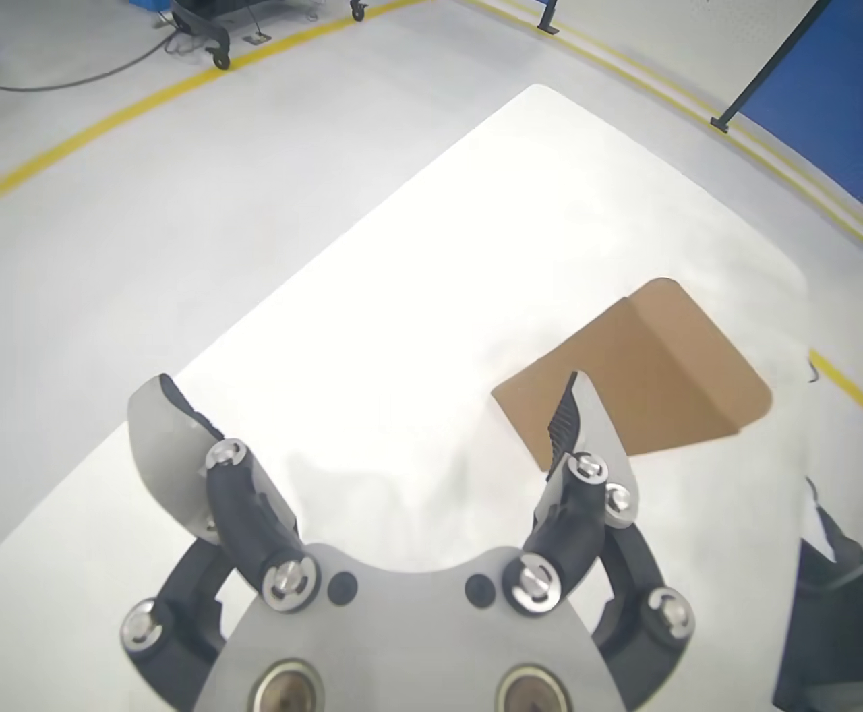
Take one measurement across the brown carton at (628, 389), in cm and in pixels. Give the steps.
Real span ≈ 7.8 cm
Edge pixels: (587, 325), (667, 448)
Span in the image = √((667 − 587)² + (448 − 325)²) = 147 px
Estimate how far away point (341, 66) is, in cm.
156.6
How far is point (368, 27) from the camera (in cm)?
179.5
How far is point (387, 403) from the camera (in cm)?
27.7
